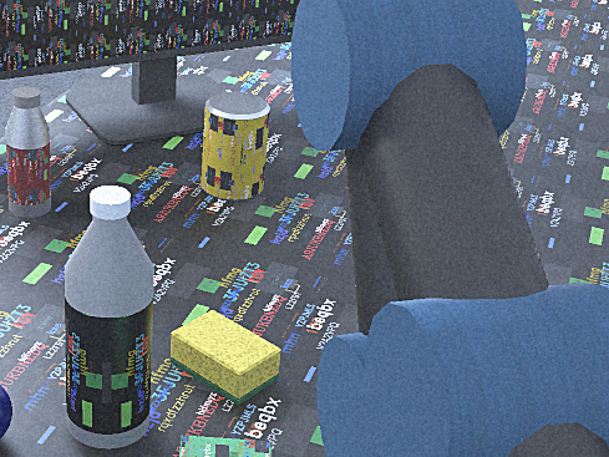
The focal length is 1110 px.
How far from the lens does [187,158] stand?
4.501 ft

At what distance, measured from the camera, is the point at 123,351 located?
0.855m

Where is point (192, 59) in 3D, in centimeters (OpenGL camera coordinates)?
(-16.9, 25.5, -166.5)

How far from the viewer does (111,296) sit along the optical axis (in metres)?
0.826

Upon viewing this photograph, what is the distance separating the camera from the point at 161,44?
143.9 cm

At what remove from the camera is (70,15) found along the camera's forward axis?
4.439 feet

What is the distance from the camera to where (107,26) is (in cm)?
138.7

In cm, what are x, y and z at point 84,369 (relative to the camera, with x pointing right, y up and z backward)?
(-17.3, -11.1, -86.3)

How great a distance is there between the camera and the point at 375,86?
643mm

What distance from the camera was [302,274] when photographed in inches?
45.74

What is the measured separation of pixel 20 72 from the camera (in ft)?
4.444

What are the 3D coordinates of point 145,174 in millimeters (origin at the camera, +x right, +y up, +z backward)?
(-191, 64, -1324)
